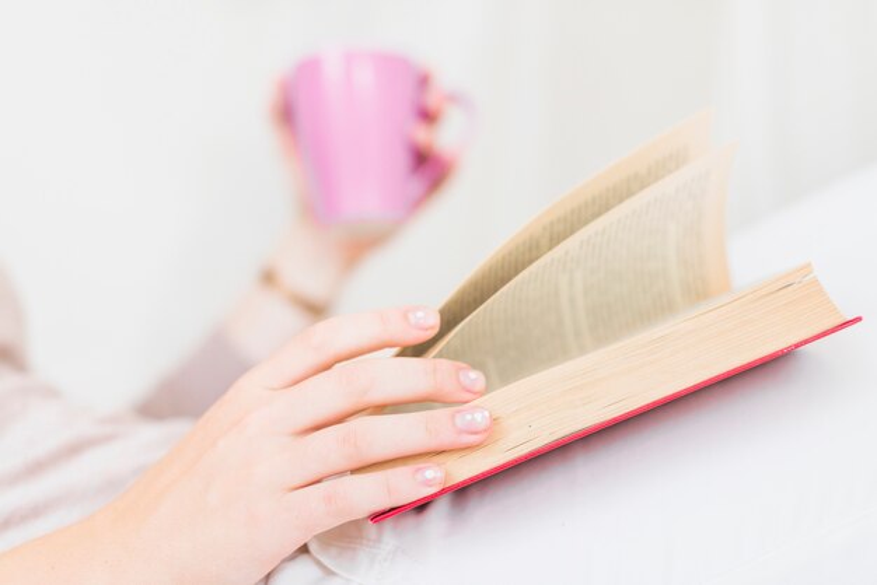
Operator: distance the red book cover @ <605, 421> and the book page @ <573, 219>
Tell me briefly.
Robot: 92 mm
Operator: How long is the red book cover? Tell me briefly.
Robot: About 186 mm, I think.
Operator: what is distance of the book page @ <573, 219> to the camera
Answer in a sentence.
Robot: The book page @ <573, 219> sits about 534 mm away.
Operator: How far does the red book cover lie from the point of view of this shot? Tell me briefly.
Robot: Around 478 mm.
